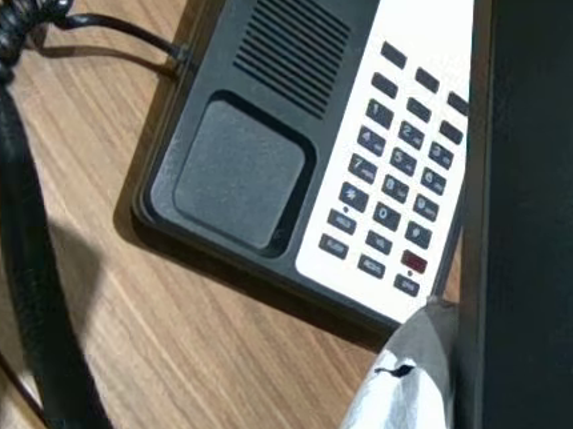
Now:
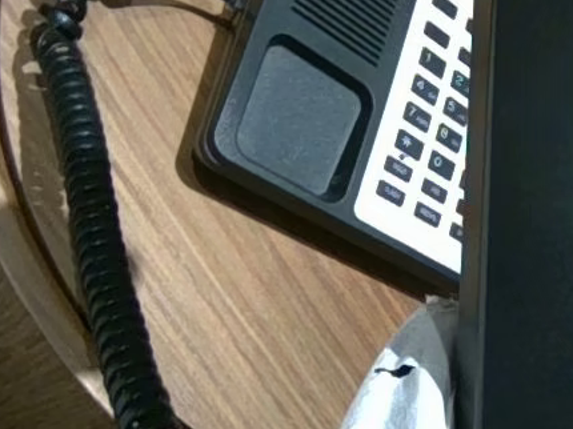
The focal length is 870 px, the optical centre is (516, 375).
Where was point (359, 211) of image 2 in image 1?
[300, 265]
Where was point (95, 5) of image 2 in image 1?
[30, 55]
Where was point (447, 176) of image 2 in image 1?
[392, 227]
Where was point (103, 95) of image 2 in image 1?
[39, 150]
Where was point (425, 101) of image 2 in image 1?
[371, 153]
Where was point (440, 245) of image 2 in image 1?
[383, 297]
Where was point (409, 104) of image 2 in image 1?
[355, 156]
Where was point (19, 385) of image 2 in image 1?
out of view
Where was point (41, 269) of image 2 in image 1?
out of view
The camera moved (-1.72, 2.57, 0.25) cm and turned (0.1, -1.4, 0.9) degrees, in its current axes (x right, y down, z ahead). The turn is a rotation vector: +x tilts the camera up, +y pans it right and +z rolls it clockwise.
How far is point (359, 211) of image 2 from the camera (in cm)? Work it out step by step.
Same point in image 1: (300, 265)
Lens distortion: small
With the camera's turn undone = (300, 265) rotated by (-0.1, 1.4, -0.9) degrees = (321, 270)
Shift in y = 270 − 211 = 59 px
Pixels from centre = 270 − 375 = -105 px
Depth = (focal length × move down − pixels from centre × move ahead) ÷ shift = (870 × 2.57 − (-105) × 0.25) ÷ 59 = (2235.9 − (-26.25)) ÷ 59 = 2262.15 ÷ 59 = 38.3 cm
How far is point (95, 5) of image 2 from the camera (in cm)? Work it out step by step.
Same point in image 1: (30, 55)
Lens distortion: too large to triangulate
Depth by eye ≈ 33.9 cm
